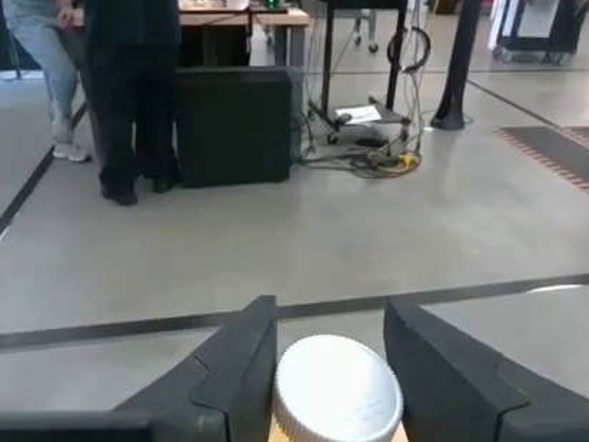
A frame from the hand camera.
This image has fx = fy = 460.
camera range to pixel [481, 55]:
5.3m
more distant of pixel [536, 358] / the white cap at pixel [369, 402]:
pixel [536, 358]
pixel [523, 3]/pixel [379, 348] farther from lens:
pixel [523, 3]
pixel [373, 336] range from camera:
1.6m
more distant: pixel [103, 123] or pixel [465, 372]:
pixel [103, 123]
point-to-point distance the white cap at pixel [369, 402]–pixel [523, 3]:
5.7m
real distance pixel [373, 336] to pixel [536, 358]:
0.5m
